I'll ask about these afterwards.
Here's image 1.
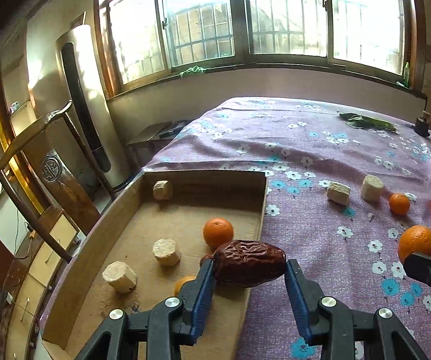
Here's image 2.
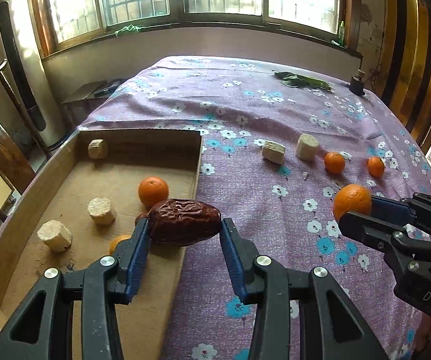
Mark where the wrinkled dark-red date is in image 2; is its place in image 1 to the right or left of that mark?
Right.
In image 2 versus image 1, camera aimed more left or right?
Right.
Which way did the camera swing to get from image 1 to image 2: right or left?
Right.
